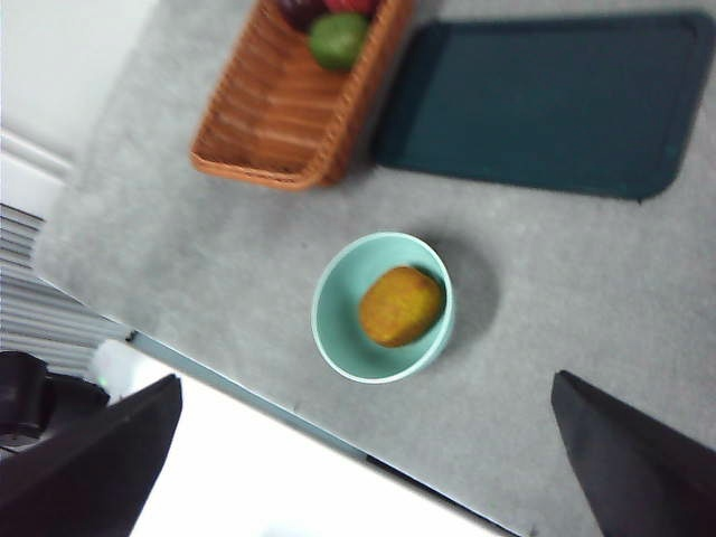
- Could you work out the distance between the surface at column 122, row 81 and the surface at column 294, row 490? A rough figure will do.
- Close to 66 centimetres.
- How far does the camera sit from the surface at column 151, row 177? A rough figure will do.
- About 67 centimetres.
- I'm checking: the surface at column 392, row 291 further than 20 centimetres from the camera? Answer yes or no.
- yes
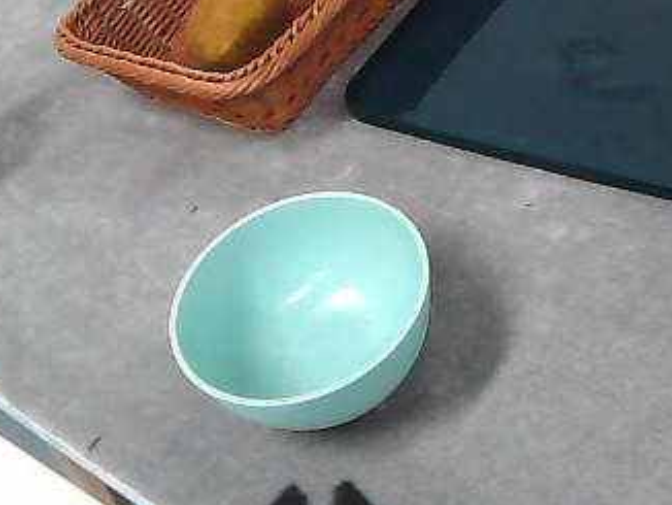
- Could you work out the distance between the surface at column 153, row 297 and the surface at column 227, row 73? A rough figure will do.
- Close to 15 centimetres.
- How far does the camera sit from the surface at column 273, row 153? A rough figure will do.
- About 56 centimetres.
- I'm checking: the surface at column 48, row 124 further than 40 centimetres from the camera? Answer yes or no.
- yes
